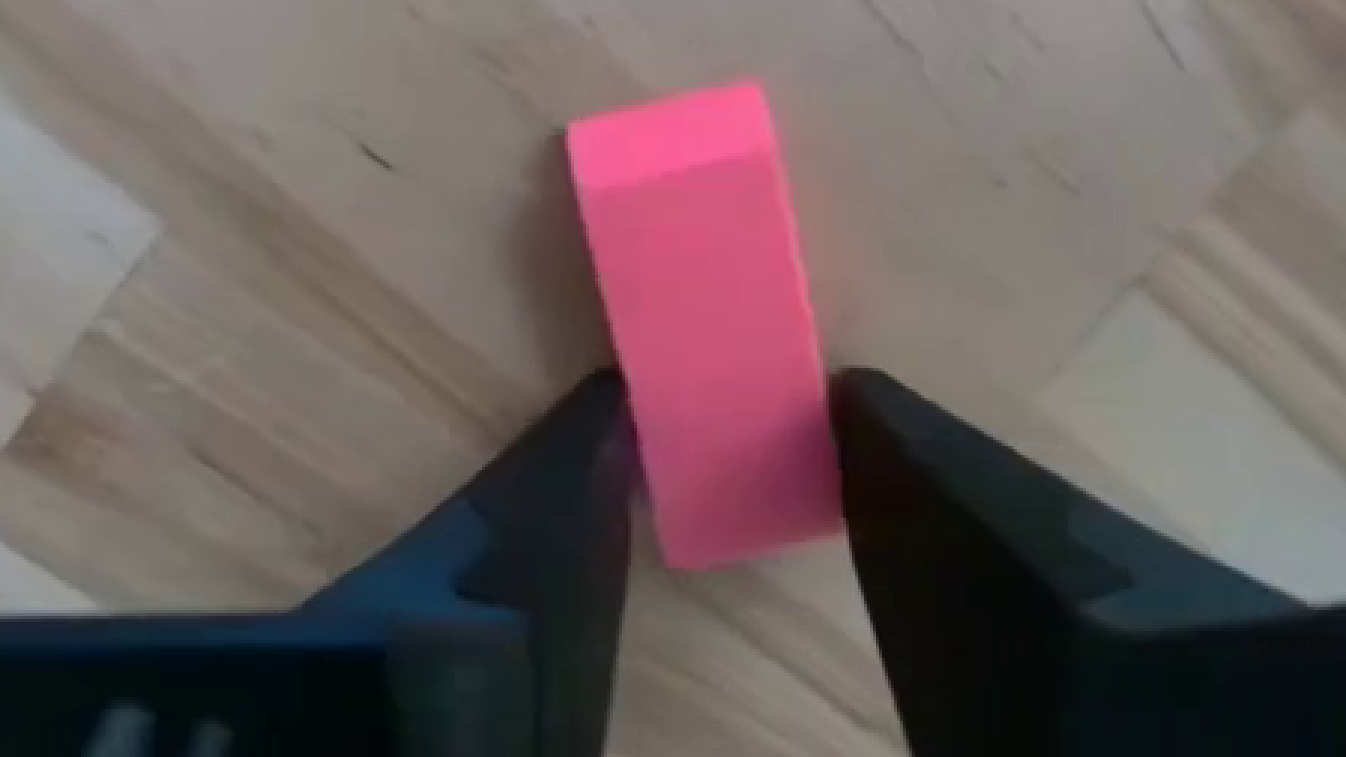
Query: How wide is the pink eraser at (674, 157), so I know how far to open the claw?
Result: 19 mm.
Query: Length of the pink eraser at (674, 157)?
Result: 46 mm.
